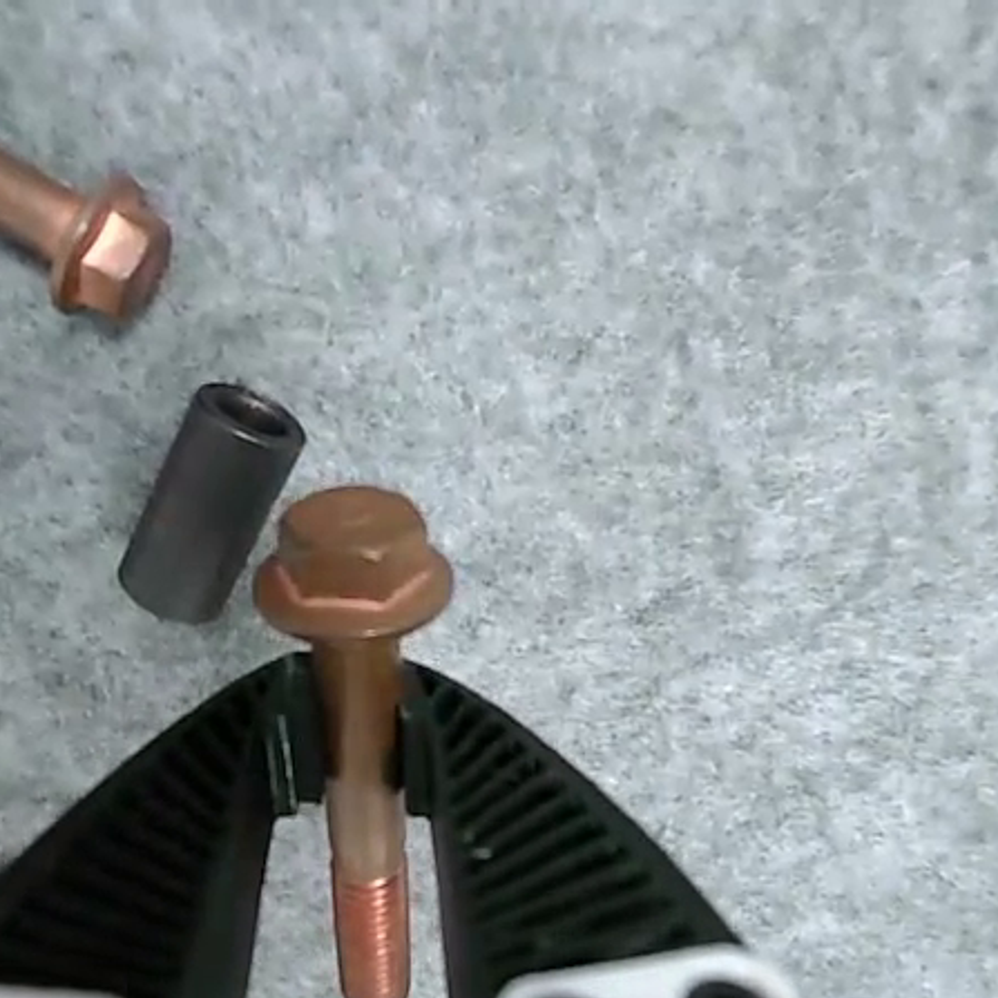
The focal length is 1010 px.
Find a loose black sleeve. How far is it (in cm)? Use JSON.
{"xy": [210, 530], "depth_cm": 15.6}
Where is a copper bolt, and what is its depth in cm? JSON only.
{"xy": [351, 559], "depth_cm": 10.9}
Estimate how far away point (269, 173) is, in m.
0.14
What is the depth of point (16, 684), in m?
0.19
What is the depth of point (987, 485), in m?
0.16
